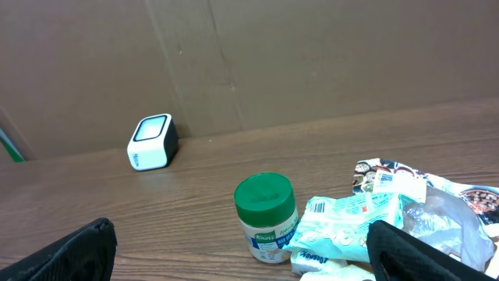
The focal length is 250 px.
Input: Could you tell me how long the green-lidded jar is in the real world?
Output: 0.098 meters
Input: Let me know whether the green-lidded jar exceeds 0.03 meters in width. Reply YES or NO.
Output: YES
